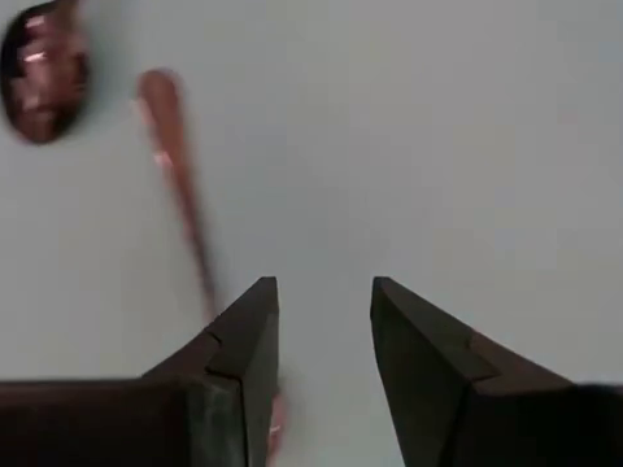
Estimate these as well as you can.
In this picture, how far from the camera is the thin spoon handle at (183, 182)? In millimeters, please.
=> 177
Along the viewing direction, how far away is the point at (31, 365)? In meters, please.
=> 0.185
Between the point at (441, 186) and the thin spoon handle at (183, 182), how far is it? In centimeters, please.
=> 10.8
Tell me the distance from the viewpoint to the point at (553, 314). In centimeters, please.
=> 18.7
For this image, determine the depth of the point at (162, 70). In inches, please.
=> 6.7
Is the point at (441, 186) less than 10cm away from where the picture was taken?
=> No.
